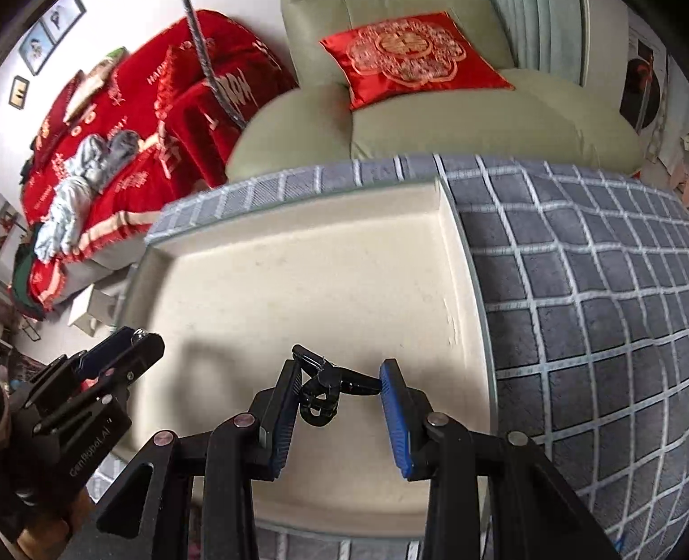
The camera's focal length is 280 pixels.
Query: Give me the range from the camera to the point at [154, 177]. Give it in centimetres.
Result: 69.1
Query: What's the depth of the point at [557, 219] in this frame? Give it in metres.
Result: 0.174
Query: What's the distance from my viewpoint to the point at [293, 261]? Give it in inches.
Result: 8.3
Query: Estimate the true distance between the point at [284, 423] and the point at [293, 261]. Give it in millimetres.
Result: 152
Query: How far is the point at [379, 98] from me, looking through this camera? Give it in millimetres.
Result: 534
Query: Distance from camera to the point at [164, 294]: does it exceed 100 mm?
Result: Yep.
